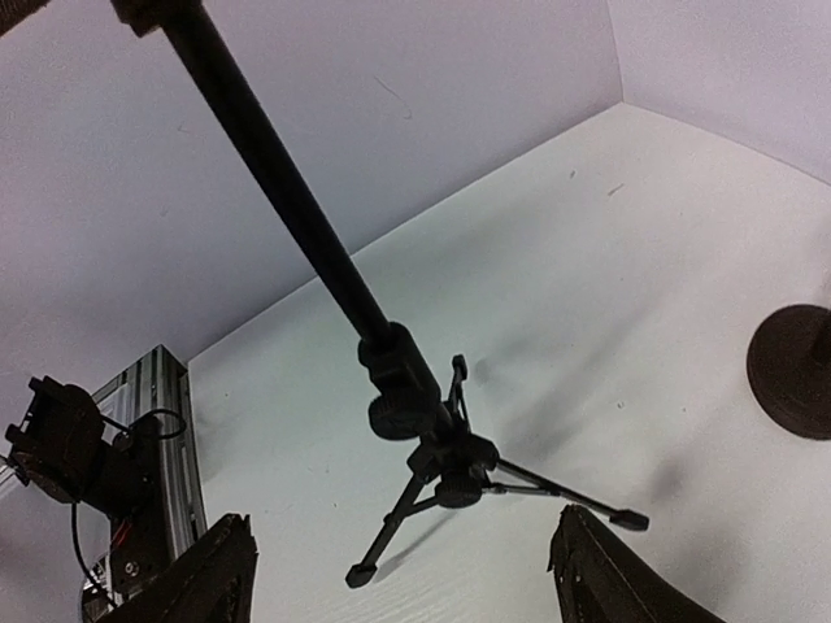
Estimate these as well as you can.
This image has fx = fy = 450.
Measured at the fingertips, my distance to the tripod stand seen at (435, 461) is 0.108 meters.
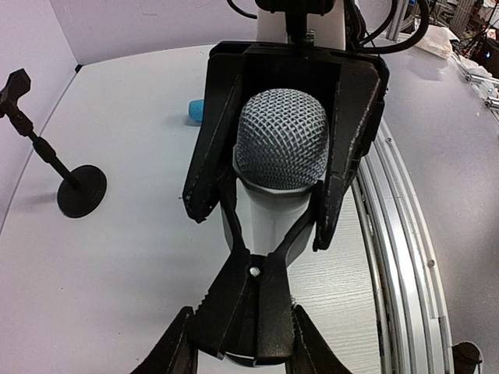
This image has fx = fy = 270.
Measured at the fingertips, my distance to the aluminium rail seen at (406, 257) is 0.352 meters.
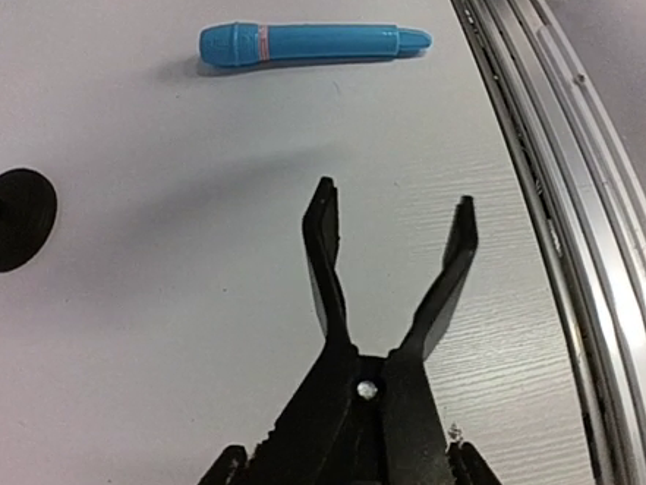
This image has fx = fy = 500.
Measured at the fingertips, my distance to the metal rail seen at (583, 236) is 0.356 meters.
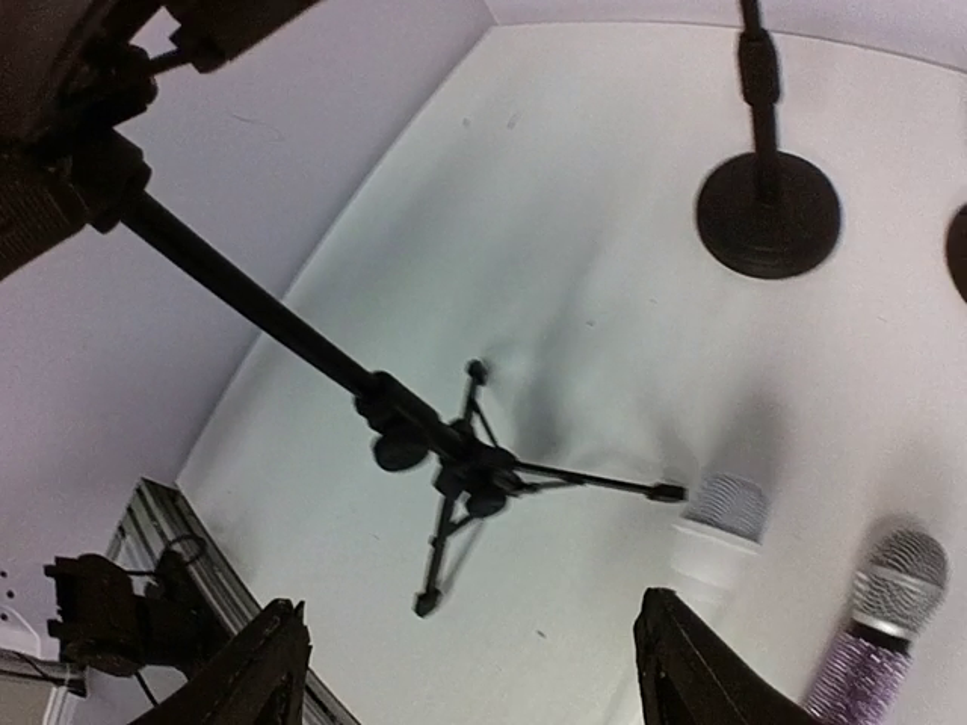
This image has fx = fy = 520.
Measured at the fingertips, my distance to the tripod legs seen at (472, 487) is 0.165 meters.
